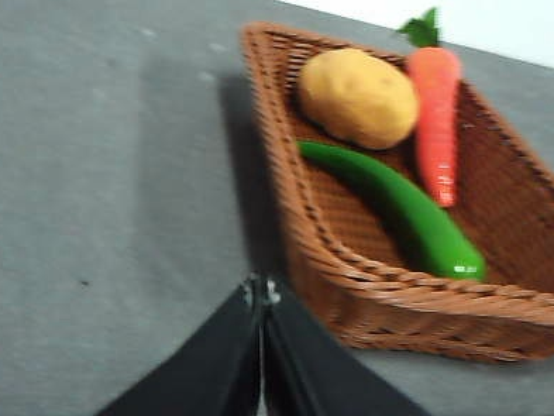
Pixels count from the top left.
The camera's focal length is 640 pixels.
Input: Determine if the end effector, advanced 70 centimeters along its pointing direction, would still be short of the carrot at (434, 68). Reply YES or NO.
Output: NO
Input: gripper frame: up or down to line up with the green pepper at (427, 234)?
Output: down
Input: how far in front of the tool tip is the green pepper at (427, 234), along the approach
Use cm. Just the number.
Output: 19.5
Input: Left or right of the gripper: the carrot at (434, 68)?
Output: right
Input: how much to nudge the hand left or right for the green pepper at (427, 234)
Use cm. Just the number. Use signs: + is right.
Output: 8.9
